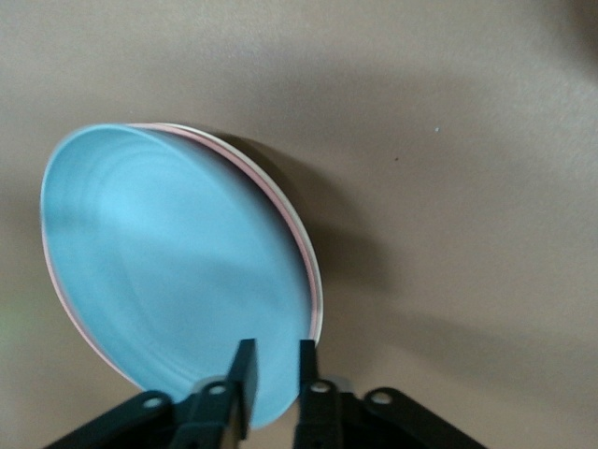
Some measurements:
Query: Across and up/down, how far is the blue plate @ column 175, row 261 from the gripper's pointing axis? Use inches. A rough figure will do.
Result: To line the gripper up with the blue plate @ column 175, row 261 in its own frame, it should move 3 in to the left and 1 in up.
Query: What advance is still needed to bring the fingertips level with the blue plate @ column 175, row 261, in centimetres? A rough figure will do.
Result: Roughly 8 cm.
